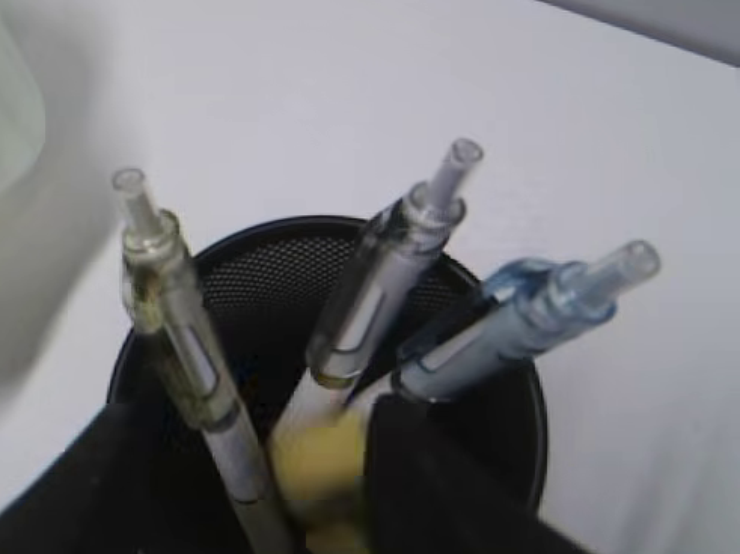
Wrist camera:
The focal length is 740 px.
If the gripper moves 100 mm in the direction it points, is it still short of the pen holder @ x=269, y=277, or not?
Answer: no
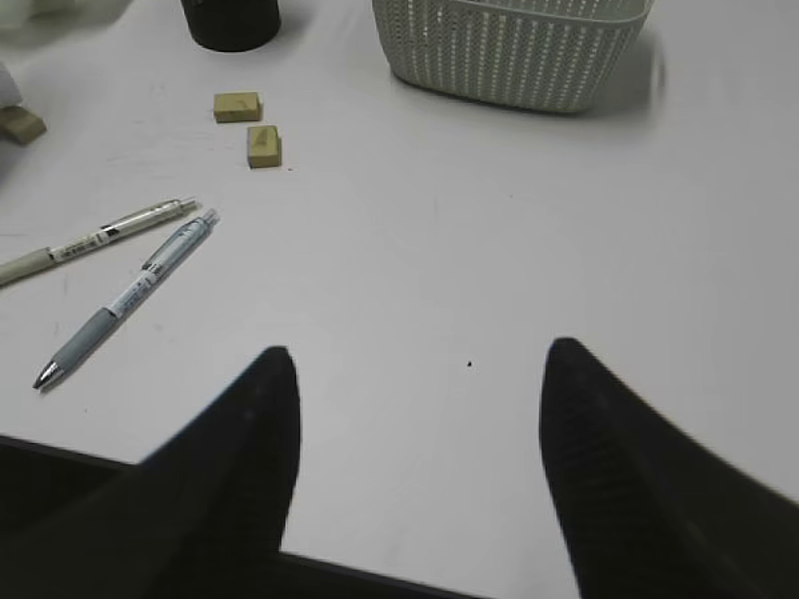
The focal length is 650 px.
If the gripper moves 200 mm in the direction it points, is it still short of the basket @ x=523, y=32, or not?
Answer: yes
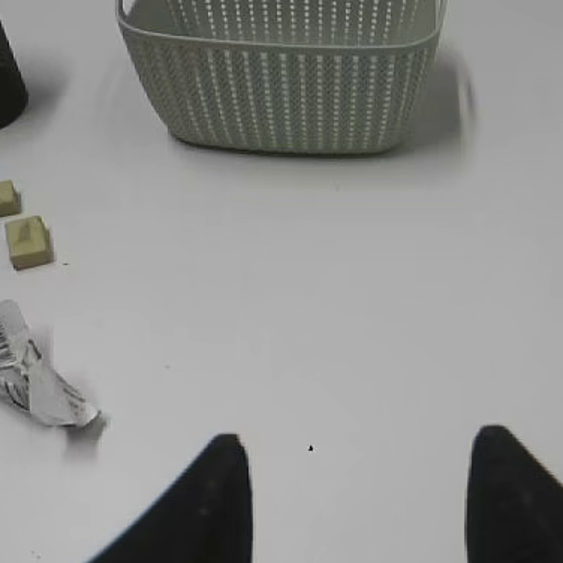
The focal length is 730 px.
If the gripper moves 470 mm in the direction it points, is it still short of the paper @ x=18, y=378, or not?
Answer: no
